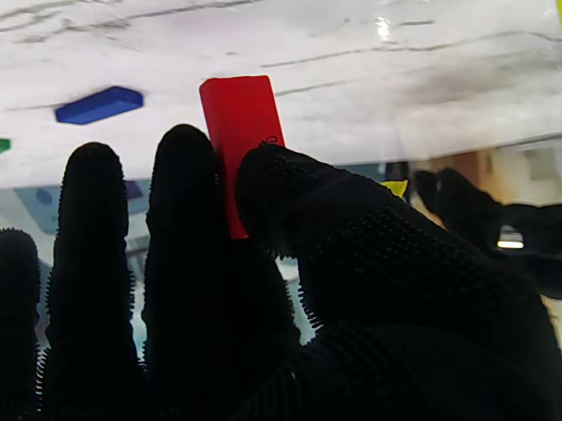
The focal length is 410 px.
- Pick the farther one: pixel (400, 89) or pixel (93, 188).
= pixel (400, 89)
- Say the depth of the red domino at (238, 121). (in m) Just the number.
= 0.100
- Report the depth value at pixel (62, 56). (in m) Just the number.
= 0.131
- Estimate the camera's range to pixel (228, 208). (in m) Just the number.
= 0.102
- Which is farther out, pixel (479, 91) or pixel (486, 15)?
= pixel (479, 91)
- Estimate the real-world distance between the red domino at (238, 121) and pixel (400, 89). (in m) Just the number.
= 0.202
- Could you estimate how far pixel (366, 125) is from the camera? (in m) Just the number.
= 0.386
